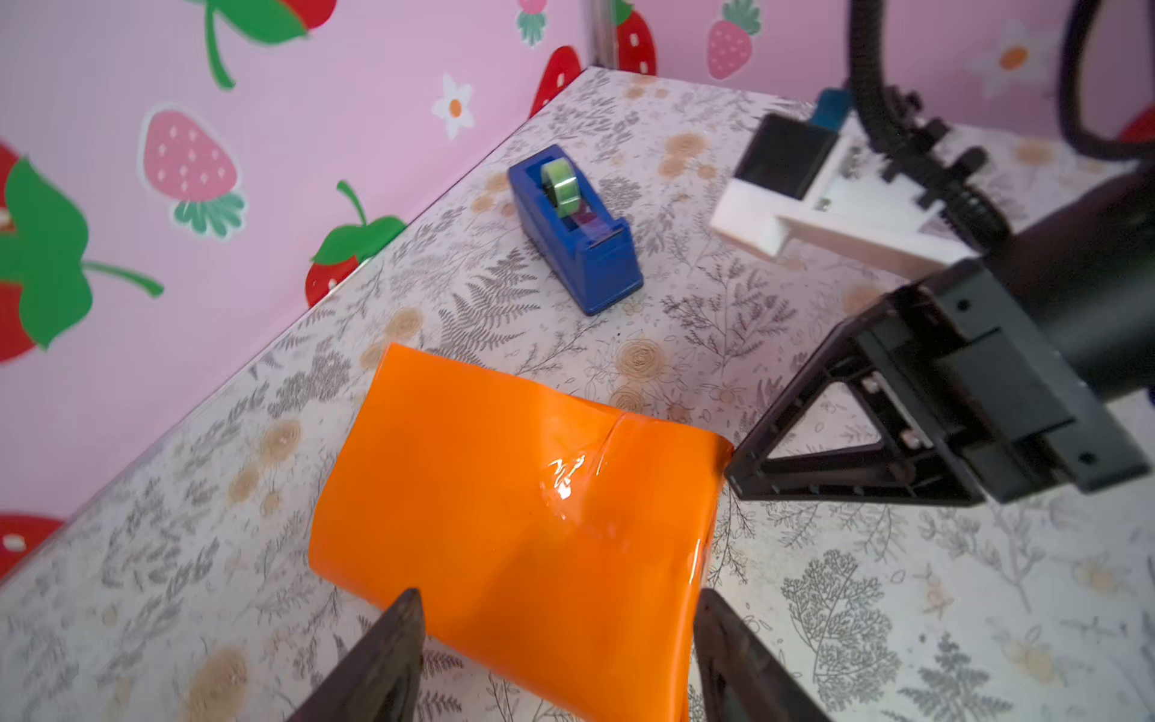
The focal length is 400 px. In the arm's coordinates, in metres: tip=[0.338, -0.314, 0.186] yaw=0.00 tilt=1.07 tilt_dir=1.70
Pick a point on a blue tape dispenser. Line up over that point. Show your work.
Blue tape dispenser: at (575, 227)
Where the gripper would land: (608, 640)
Offset right in the picture ≈ -0.009 m
Offset up in the picture ≈ 0.286 m
Picture right, in the arm's axes = (cos(yaw), sin(yaw)) = (cos(0.00), sin(0.00)) = (1.000, 0.000)
Picture up, in the arm's axes = (-sin(yaw), cos(yaw)) = (0.000, 1.000)
Move = offset right · picture right + offset up · picture up = -0.009 · (1.000, 0.000) + 0.286 · (0.000, 1.000) = (-0.009, 0.286) m
New position = tip + move = (0.338, -0.314) + (-0.009, 0.286) = (0.329, -0.028) m
Distance to move = √((-0.009)² + 0.286²) = 0.286 m
Lined up before the move (within 0.02 m)? 0.286 ≥ 0.02, so no
